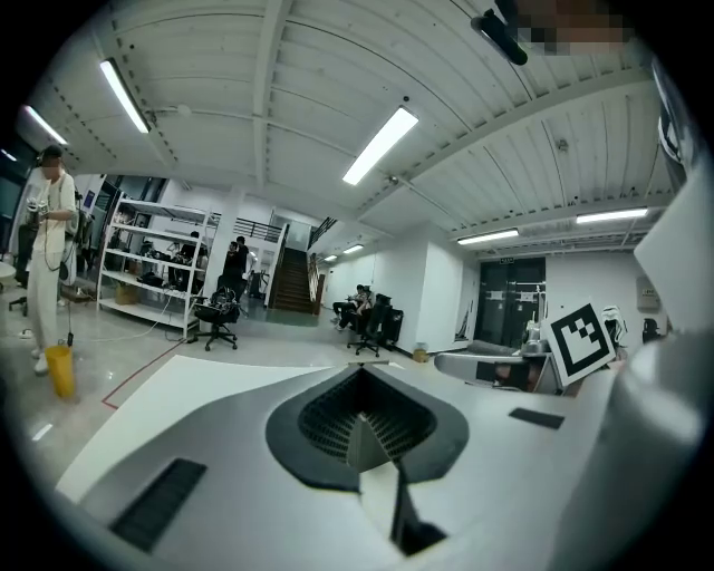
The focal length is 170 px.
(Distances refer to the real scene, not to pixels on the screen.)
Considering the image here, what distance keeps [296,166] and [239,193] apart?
1.139 metres

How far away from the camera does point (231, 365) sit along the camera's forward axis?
388 millimetres

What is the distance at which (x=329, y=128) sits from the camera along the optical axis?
58.81 inches

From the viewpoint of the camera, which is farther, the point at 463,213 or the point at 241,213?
the point at 241,213

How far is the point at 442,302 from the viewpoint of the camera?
329.8 cm

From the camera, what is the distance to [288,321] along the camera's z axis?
10.640ft

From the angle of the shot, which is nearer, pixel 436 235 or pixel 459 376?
pixel 459 376

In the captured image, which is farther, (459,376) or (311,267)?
(311,267)

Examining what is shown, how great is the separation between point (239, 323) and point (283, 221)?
287.0 cm

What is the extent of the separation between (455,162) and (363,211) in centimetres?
187.6

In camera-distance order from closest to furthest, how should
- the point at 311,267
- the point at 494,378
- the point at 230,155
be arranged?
1. the point at 494,378
2. the point at 230,155
3. the point at 311,267

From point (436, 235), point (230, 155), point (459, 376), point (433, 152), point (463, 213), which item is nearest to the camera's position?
point (459, 376)

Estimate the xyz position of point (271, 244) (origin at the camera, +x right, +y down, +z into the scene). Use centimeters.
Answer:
(-225.4, -104.3, 406.5)

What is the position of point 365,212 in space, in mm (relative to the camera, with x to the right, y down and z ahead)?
(143, -1382, 3069)

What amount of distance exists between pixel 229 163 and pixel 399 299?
4098mm

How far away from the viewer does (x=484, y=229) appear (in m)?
2.705

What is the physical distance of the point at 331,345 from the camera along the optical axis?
9.964 ft

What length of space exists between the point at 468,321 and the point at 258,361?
4.697 metres

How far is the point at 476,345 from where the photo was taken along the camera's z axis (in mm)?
3826

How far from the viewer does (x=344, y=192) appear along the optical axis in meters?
2.783

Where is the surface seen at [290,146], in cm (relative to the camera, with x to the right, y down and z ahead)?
(-90.5, -186.1, 180.3)

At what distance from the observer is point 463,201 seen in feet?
7.583

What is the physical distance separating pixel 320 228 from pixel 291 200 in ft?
5.150
